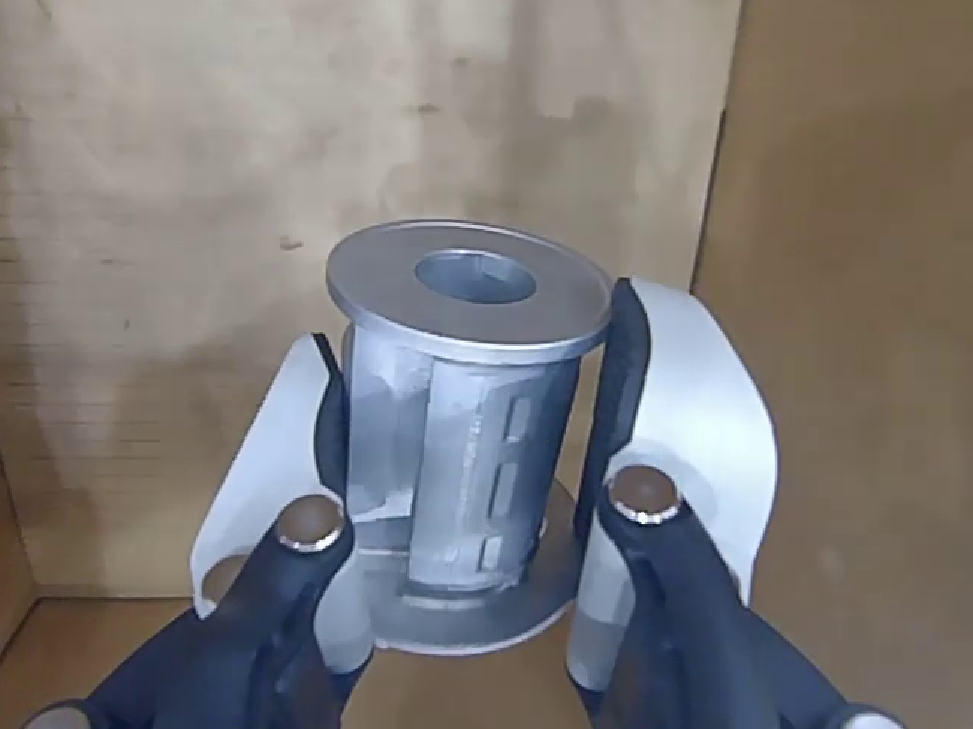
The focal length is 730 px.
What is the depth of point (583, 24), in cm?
19.4
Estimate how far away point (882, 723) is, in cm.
6.7
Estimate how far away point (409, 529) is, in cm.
11.0
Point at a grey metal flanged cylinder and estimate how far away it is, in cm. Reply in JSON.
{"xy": [469, 337], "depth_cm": 9.7}
